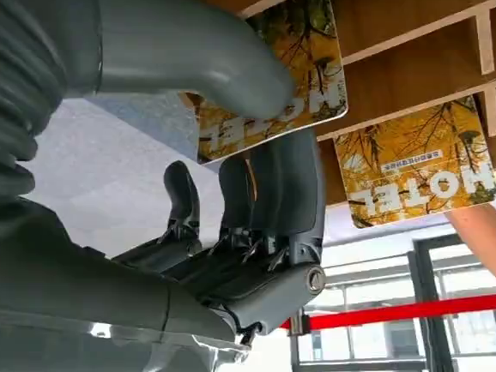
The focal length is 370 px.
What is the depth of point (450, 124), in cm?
12.6
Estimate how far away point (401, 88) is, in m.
0.119
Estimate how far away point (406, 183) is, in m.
0.134
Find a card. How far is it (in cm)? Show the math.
Pixel: (416, 168)
Edges: (344, 184), (487, 147)
Span in pixels = sqrt((487 - 344)^2 + (184 - 147)^2) = 148 px
Physical span ≈ 4.9 cm
Depth = focal length * physical span / span in pixels = 370 * 4.9 / 148 = 12.3 cm
